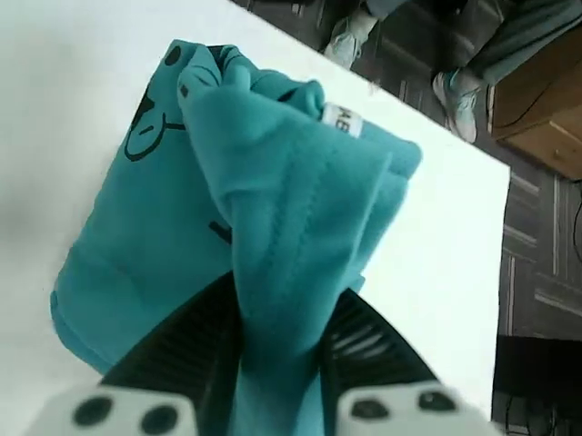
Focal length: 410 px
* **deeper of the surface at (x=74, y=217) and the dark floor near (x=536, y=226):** The dark floor near (x=536, y=226).
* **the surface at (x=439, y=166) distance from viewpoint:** 46 cm.
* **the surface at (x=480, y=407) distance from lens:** 42 cm.
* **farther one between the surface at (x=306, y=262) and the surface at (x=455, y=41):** The surface at (x=455, y=41).
